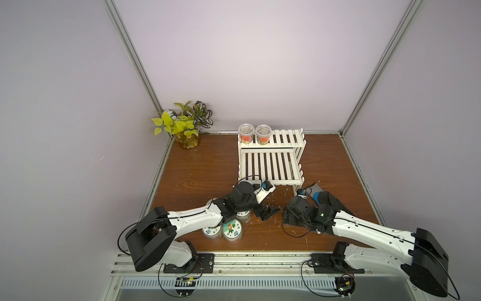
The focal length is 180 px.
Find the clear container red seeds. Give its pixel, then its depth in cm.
(246, 131), 76.8 cm
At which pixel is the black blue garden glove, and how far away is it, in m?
(325, 198), 0.923 m
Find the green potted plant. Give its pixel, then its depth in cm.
(185, 125), 97.8 cm
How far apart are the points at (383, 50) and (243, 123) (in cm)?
75.8
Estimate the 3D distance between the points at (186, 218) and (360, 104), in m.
1.095
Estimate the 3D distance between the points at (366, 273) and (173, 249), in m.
0.752
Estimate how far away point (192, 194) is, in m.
0.953
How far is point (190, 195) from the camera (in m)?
0.953
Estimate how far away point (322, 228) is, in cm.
55.5
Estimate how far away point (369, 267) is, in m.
0.567
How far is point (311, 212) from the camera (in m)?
0.617
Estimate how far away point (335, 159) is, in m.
1.097
